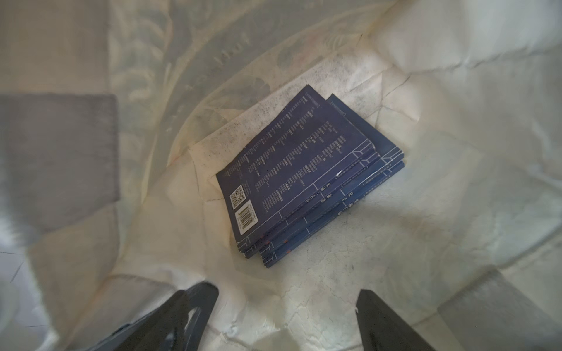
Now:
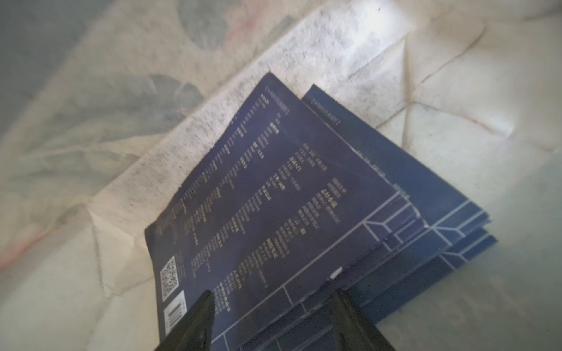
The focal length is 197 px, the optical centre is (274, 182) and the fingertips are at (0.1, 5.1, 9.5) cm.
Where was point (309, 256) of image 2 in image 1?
[326, 169]
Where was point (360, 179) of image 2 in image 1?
[352, 135]
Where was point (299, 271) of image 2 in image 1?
[321, 176]
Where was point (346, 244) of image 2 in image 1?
[344, 162]
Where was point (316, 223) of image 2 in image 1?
[331, 155]
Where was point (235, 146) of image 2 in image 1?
[284, 123]
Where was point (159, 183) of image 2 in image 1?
[230, 143]
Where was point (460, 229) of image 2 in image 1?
[391, 157]
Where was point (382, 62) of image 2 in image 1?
[369, 84]
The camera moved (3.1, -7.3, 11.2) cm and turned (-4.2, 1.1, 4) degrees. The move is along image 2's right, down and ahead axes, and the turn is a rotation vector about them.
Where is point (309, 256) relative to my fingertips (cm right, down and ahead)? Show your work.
In image 1: (326, 169)
Lens distortion: small
Corrected for the turn = (326, 169) rotated by (4.2, -1.1, -4) degrees = (321, 151)
Disparity in y = 151 - 256 = -105 px
Pixels from centre = 151 - 182 = -31 px
Depth = (focal length × move down - pixels from centre × move ahead) / disparity = (197 × (-7.3) - (-31) × 11.2) / (-105) = (-1438.1 - (-347.2)) / (-105) = -1090.9 / (-105) = 10.4 cm
Right of the camera ≈ 1.9 cm
Down from the camera ≈ 3.7 cm
From the fingertips = (right, down, depth) - fingertips = (1.9, 3.7, 10.4) - (0.1, 5.1, 9.5) = (1.8, -1.4, 0.9) cm
Between the fingers? maybe
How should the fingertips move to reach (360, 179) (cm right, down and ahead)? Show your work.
In image 1: (352, 135)
Lens distortion: small, but non-square pixels can throw off triangulation
Depth ≈ 9.6 cm
Right of the camera = (x - centre x) × depth / focal length = (360 - 274) × 9.6 / 197 = 4.2 cm
Down from the camera = (y - centre y) × depth / focal length = (179 - 182) × 9.6 / 197 = -0.1 cm
From the fingertips = (right, down, depth) - fingertips = (4.2, -0.1, 9.6) - (0.1, 5.1, 9.5) = (4.1, -5.2, 0.1) cm
Between the fingers? no
